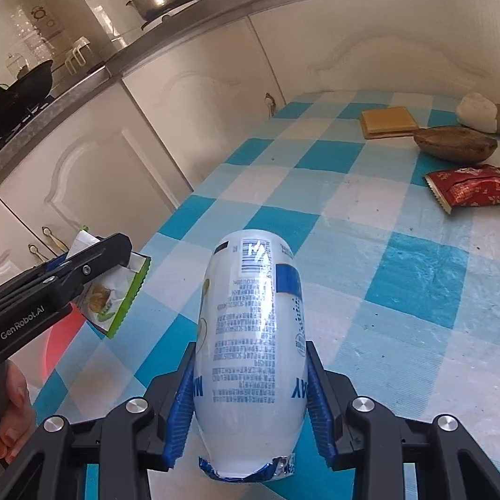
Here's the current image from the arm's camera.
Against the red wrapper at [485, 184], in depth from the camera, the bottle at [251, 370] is closer.
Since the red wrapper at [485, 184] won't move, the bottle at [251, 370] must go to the right in the image to meet it.
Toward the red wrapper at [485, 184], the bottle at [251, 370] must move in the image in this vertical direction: up.
